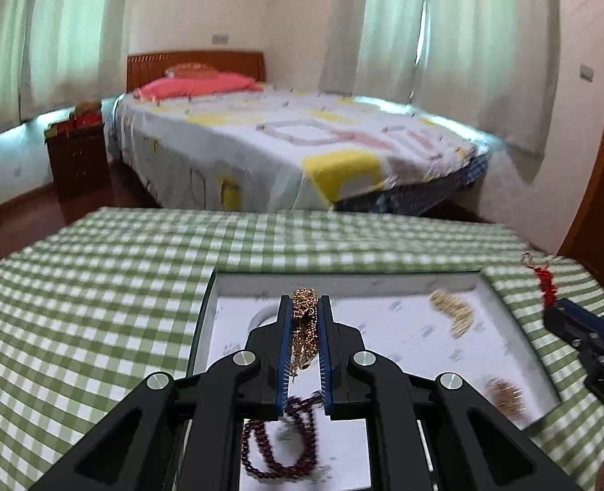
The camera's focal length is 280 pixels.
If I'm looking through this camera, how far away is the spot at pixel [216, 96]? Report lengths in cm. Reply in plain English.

In camera coordinates, the spot at pixel [216, 96] has a depth of 157.1 cm.

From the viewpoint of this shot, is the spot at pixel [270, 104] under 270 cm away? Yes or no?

Yes

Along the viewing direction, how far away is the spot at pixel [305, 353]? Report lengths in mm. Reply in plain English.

The estimated depth of the spot at pixel [305, 353] from the camera is 121 mm.

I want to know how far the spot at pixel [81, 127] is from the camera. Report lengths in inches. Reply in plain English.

The spot at pixel [81, 127] lies at roughly 50.6 in from the camera.

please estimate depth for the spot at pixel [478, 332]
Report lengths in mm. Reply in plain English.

The spot at pixel [478, 332] lies at roughly 266 mm from the camera.

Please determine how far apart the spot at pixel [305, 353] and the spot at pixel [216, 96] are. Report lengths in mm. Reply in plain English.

The real-world distance between the spot at pixel [305, 353] and the spot at pixel [216, 96] is approximately 1857 mm.

